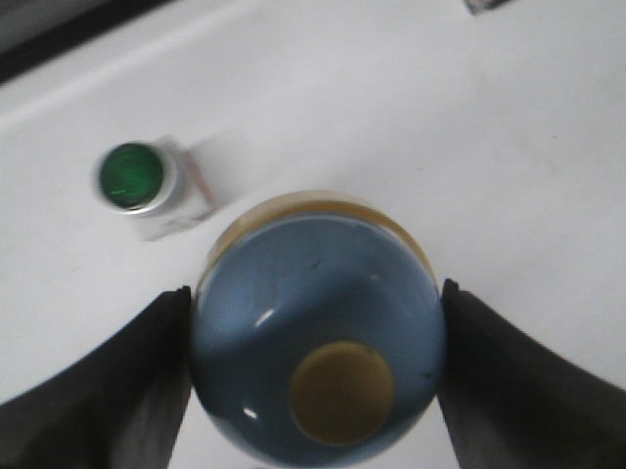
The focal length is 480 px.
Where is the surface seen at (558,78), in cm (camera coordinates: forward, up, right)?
(27.7, 7.7, 14.0)

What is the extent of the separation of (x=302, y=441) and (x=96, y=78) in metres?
0.228

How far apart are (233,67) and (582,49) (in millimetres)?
201

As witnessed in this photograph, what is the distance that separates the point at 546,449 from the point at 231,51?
23.9 centimetres

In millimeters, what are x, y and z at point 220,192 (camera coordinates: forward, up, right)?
(253, 10, -49)

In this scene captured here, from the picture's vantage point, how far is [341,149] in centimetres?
26.1

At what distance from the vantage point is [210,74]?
25.9cm

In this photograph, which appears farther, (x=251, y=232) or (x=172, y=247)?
(x=172, y=247)

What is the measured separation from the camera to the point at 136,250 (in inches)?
9.68

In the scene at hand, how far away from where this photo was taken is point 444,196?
263 mm

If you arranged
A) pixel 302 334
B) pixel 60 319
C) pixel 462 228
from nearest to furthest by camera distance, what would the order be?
pixel 302 334, pixel 60 319, pixel 462 228

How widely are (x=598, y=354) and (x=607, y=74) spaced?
15.9cm

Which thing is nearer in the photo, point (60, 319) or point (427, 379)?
point (427, 379)

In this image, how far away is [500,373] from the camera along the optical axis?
8.6cm

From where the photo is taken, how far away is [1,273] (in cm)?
23.8

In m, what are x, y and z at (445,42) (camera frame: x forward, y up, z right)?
(0.273, 0.097, 0.075)

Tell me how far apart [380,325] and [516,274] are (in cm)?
19.8

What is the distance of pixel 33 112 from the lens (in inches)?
9.78

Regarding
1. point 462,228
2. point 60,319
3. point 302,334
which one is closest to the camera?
point 302,334

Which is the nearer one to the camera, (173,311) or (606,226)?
(173,311)

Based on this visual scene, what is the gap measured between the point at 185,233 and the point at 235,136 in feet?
0.189

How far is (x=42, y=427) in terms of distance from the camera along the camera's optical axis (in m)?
0.063

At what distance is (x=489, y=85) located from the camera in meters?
0.273
